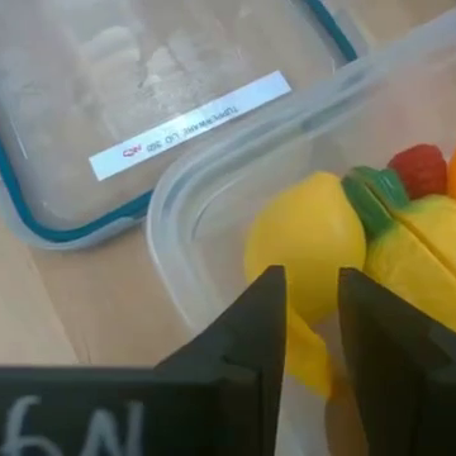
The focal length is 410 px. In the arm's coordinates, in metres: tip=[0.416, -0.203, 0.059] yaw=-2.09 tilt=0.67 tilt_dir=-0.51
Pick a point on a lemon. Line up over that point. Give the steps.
Lemon: pixel (307, 241)
Going straight down, the gripper lands at: (307, 309)
Gap right in the picture ≈ 0.000 m
Gap up in the picture ≈ 0.022 m
Picture right, in the arm's axes = (cos(yaw), sin(yaw)) = (cos(-2.09), sin(-2.09)) = (-0.496, -0.868)
Picture up, in the arm's axes = (-sin(yaw), cos(yaw)) = (0.868, -0.496)
Move = gap right × picture right + gap up × picture up = 0.000 × (-0.496, -0.868) + 0.022 × (0.868, -0.496) = (0.019, -0.011) m
Goal = tip + move = (0.416, -0.203) + (0.019, -0.011) = (0.435, -0.214) m
Distance to move = √(0.019² + (-0.011)²) = 0.022 m
Lined up before moving (within 0.02 m)? 0.022 ≥ 0.02, so no
